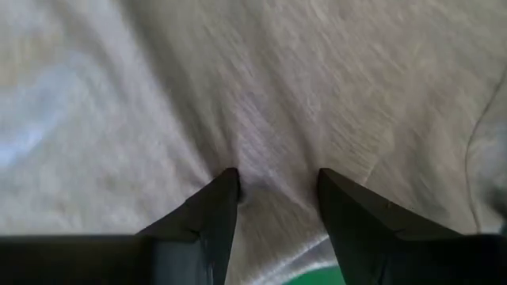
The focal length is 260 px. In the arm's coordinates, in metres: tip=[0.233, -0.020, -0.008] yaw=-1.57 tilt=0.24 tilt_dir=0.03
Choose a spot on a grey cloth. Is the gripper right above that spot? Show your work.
Grey cloth: at (274, 135)
Where the gripper would land: (276, 186)
Offset right in the picture ≈ -0.001 m
Offset up in the picture ≈ 0.022 m
Picture right, in the arm's axes = (cos(yaw), sin(yaw)) = (cos(-1.57), sin(-1.57)) = (0.001, -1.000)
Picture up, in the arm's axes = (-sin(yaw), cos(yaw)) = (1.000, 0.001)
Move = offset right × picture right + offset up × picture up = -0.001 × (0.001, -1.000) + 0.022 × (1.000, 0.001) = (0.022, 0.001) m
New position = tip + move = (0.233, -0.020) + (0.022, 0.001) = (0.255, -0.019) m
Length of the move = √(0.022² + 0.001²) = 0.022 m
Lined up (within 0.02 m)? 0.022 ≥ 0.02, so no
